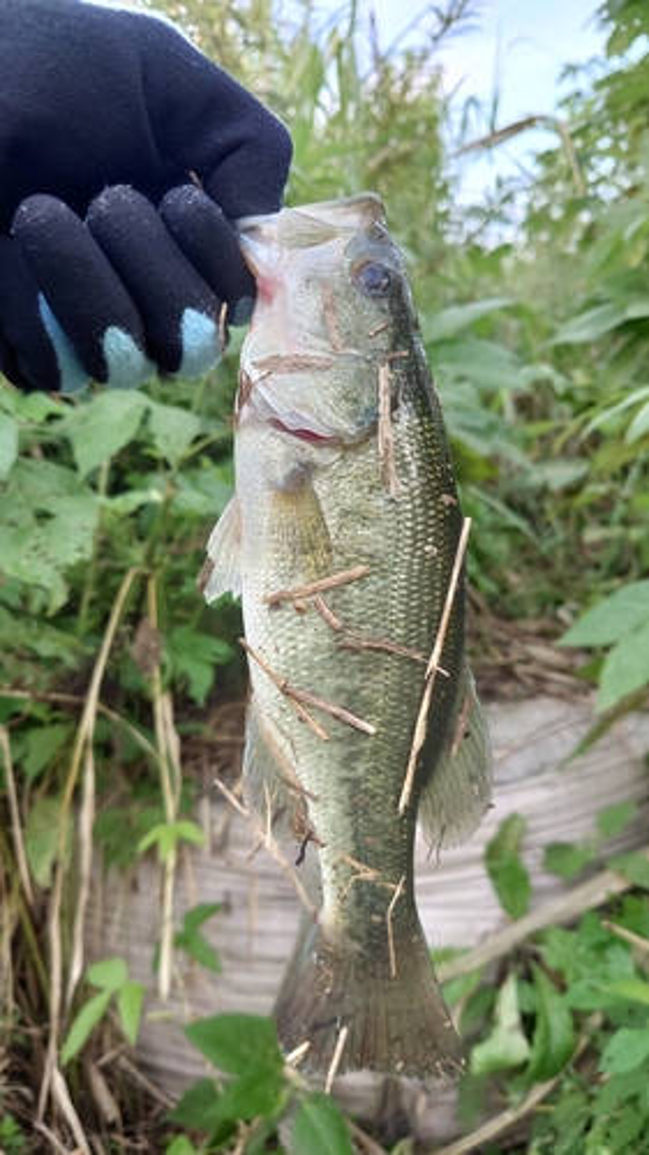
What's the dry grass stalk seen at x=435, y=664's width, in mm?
3 millimetres

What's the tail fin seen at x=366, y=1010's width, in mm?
54 millimetres

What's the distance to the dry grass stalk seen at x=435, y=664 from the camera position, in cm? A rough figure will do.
39 centimetres

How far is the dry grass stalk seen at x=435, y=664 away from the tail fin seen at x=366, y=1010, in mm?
108 millimetres

